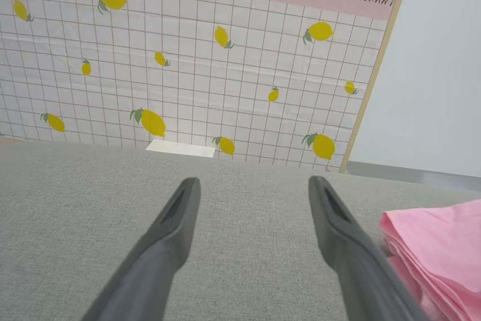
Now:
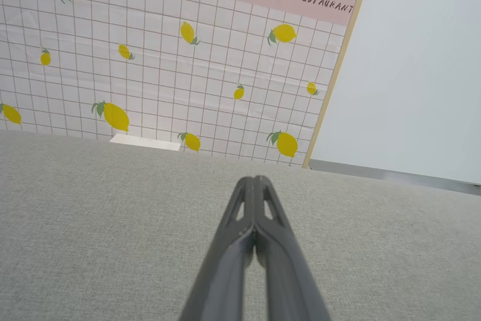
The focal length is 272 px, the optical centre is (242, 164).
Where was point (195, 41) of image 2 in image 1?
[229, 44]
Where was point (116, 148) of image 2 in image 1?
[158, 158]
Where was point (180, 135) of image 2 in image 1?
[214, 139]
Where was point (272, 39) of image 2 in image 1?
[307, 38]
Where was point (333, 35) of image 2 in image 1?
[373, 30]
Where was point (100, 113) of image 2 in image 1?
[138, 119]
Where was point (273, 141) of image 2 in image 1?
[309, 143]
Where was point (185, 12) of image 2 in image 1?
[219, 16]
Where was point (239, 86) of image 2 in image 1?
[274, 88]
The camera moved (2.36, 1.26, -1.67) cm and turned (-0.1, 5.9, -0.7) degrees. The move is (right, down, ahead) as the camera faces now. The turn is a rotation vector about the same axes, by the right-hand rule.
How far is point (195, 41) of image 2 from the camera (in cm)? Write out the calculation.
Match in image 1: (229, 44)
Lens distortion: small
Corrected for the turn = (229, 44) rotated by (0.1, -5.9, 0.7) degrees = (202, 42)
Parallax in x = 202 − 195 = 7 px, too small to triangulate
Depth ≈ 80.0 cm
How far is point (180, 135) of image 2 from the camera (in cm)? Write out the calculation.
Match in image 1: (214, 139)
Lens distortion: small
Corrected for the turn = (214, 139) rotated by (0.1, -5.9, 0.7) degrees = (186, 138)
Parallax in x = 186 − 180 = 6 px, too small to triangulate
Depth ≈ 94.2 cm
